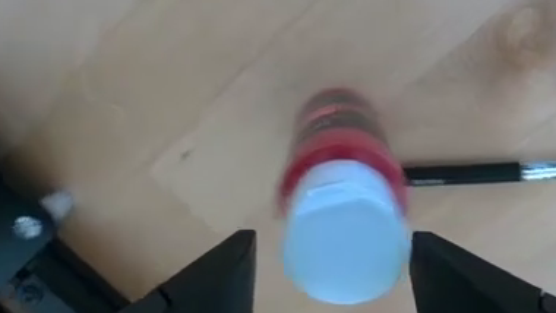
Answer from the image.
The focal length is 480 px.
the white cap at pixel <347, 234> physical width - 1.0 inches
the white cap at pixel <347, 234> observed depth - 3.9 inches
